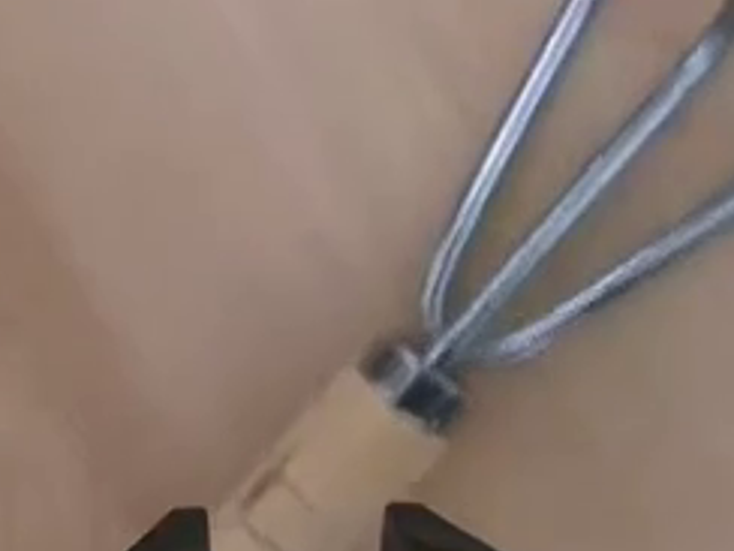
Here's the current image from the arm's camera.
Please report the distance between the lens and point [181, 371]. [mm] 140
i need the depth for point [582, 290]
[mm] 130
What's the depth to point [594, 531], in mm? 131
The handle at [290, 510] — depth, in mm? 122
